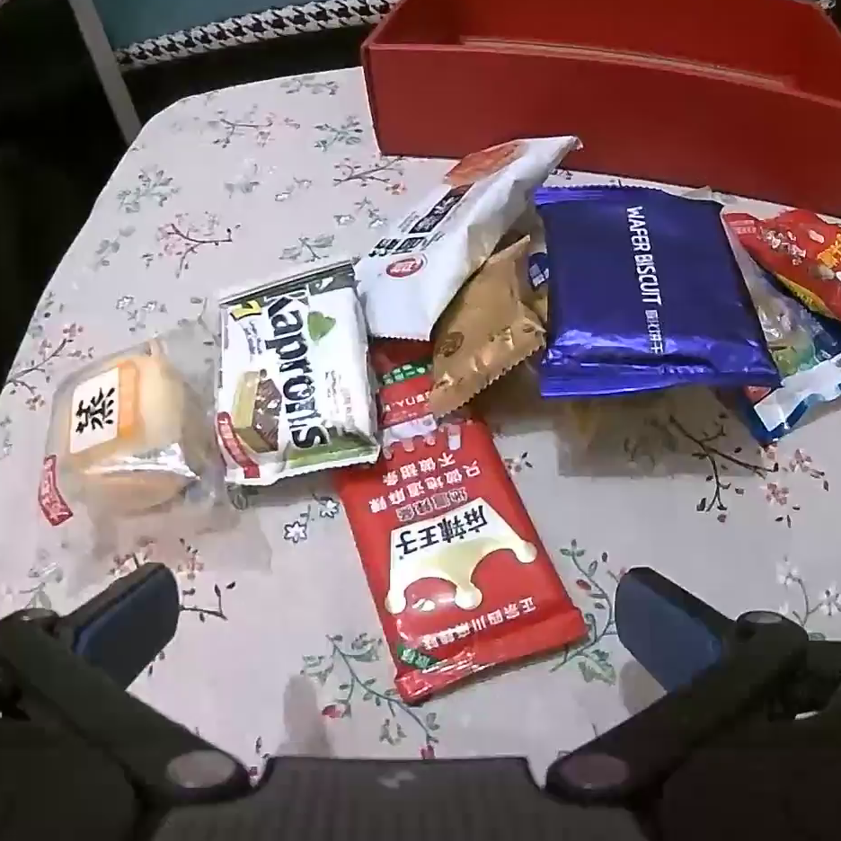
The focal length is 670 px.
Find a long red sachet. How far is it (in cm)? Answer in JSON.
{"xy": [455, 547], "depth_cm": 21.6}
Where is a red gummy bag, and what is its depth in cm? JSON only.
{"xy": [830, 268], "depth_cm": 23.2}
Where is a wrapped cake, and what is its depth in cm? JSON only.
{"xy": [124, 426], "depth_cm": 22.5}
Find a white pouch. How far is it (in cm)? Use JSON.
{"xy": [463, 234], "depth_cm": 25.9}
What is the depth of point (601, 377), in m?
0.204
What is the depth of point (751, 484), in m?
0.225
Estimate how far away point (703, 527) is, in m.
0.219
